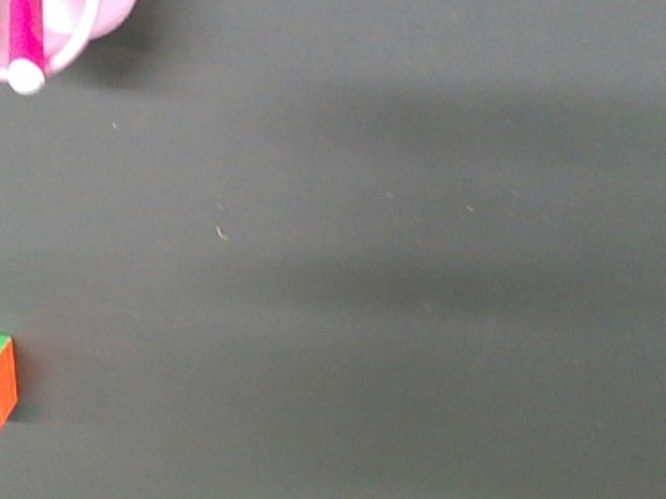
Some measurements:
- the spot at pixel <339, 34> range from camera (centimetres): 39.6
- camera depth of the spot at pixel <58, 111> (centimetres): 40.8
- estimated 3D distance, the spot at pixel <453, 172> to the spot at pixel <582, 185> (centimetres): 7.7
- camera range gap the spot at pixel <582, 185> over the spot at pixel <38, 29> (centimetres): 13.1
